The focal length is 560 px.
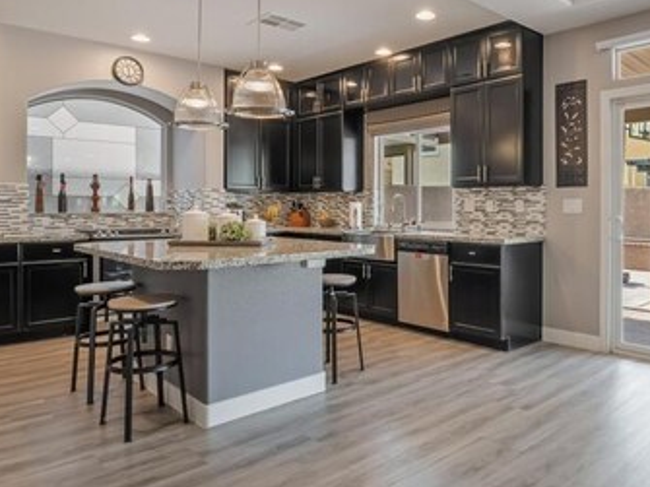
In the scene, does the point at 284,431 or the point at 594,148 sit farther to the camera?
the point at 594,148

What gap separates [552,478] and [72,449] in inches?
89.1

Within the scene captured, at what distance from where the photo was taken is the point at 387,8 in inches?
173

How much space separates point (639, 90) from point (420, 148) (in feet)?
8.20

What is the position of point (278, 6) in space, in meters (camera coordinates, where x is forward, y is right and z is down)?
(4.43, -0.36, -1.90)

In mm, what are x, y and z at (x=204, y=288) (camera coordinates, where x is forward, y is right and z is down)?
(3164, -633, 232)

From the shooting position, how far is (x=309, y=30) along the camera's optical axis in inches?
196

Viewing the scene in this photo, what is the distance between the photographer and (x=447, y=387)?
145 inches

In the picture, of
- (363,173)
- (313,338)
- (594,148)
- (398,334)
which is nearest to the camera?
(313,338)

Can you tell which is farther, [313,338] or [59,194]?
[59,194]

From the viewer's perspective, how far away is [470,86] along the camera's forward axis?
16.3 feet

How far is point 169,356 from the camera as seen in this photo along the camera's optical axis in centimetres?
359

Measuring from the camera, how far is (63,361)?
15.1ft

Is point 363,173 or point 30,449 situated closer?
point 30,449

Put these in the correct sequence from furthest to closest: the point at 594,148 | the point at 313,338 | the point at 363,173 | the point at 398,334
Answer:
the point at 363,173, the point at 398,334, the point at 594,148, the point at 313,338

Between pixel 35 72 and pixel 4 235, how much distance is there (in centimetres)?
151

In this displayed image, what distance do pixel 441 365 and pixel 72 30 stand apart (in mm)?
4419

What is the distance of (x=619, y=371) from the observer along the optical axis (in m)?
3.89

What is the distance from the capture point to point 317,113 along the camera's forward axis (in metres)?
6.75

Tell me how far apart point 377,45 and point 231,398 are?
3.71m

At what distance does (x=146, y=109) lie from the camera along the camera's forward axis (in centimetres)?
653

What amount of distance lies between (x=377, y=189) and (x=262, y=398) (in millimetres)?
3688

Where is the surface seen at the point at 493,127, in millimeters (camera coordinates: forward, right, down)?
(4813, 1515, -1042)
